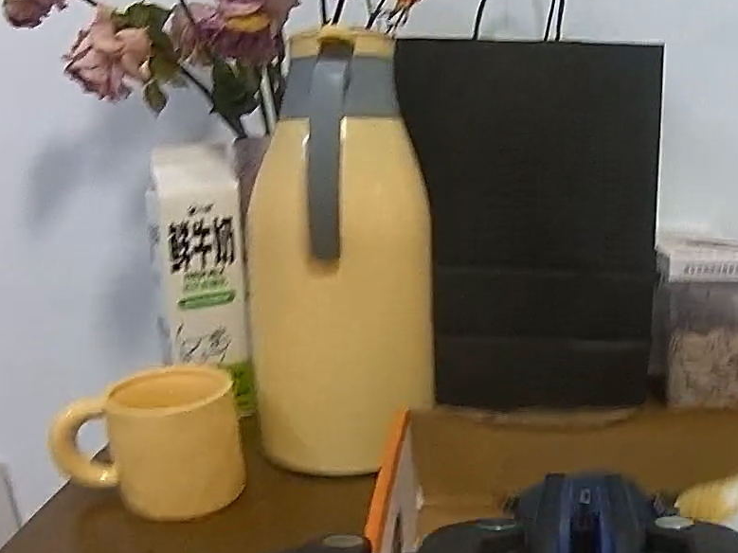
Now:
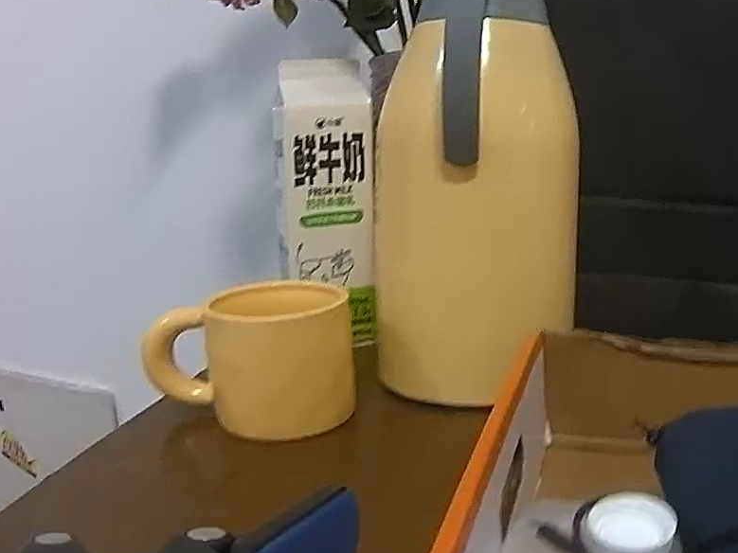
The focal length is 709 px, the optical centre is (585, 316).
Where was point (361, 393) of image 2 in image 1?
[249, 468]
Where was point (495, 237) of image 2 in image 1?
[360, 322]
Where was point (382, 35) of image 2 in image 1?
[245, 120]
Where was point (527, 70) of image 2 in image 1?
[382, 164]
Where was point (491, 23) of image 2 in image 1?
[348, 121]
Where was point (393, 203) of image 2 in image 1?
[265, 292]
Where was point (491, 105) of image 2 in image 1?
[350, 202]
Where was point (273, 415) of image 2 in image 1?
[176, 496]
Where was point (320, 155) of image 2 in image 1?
[194, 241]
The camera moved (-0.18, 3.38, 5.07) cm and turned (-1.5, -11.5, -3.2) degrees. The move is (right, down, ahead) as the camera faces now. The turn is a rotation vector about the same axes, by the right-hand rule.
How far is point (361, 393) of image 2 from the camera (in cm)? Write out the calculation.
In image 1: (249, 468)
Lens distortion: too large to triangulate
Estimated depth ≈ 46.6 cm
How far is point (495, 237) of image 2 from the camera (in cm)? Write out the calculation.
In image 1: (360, 322)
Lens distortion: too large to triangulate
Estimated depth ≈ 42.8 cm
